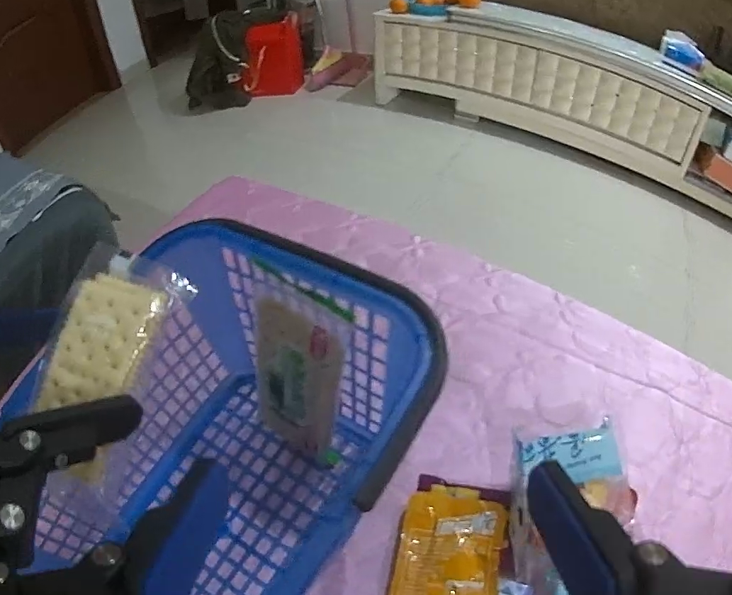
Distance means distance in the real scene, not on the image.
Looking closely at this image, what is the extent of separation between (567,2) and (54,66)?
2.588 meters

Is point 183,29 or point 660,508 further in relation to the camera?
point 183,29

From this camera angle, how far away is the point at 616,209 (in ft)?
3.650

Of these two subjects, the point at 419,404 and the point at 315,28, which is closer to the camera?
the point at 419,404

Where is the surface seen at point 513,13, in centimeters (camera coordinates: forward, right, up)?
(117.1, 47.7, 97.1)

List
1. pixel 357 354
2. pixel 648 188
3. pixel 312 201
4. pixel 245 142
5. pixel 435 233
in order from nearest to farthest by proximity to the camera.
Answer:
pixel 357 354 → pixel 312 201 → pixel 435 233 → pixel 648 188 → pixel 245 142

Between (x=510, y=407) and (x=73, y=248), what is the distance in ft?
2.100

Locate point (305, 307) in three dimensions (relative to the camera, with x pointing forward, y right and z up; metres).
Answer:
(0.210, -0.029, -0.005)

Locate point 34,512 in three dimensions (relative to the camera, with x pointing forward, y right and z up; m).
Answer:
(0.074, -0.083, -0.049)

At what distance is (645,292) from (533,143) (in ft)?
2.200

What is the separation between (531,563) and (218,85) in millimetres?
1851

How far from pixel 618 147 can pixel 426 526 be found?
1.380 metres

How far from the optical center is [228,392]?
1.006ft

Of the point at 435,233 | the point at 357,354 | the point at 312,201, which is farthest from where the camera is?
the point at 435,233

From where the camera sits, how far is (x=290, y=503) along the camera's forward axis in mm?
249

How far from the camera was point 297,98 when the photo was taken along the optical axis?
1649 millimetres

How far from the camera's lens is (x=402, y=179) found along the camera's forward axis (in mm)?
1216

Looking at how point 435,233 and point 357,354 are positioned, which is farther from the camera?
point 435,233

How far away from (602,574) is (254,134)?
1612 mm

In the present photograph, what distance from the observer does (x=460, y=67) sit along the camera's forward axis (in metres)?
1.294

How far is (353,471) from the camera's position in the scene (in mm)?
145

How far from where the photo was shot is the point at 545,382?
29.9cm

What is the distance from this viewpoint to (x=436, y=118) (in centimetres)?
145.3
